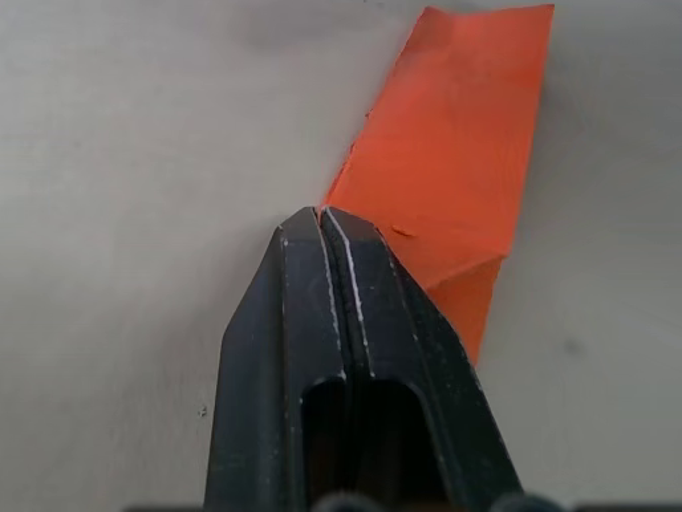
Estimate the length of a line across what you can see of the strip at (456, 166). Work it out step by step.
Physical size ≈ 3.7 cm
Endpoints: (357, 136), (522, 187)
Apparent size = √((522 − 357)² + (187 − 136)²) = 173 px
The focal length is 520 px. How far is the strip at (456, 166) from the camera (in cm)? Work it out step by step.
Depth = focal length × physical size / apparent size = 520 × 3.7 / 173 = 11.1 cm
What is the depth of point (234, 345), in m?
0.07
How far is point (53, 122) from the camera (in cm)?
11.6
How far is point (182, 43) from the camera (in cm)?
13.7
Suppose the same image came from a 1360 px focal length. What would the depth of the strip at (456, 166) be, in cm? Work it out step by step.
Depth = focal length × physical size / apparent size = 1360 × 3.7 / 173 = 29.1 cm
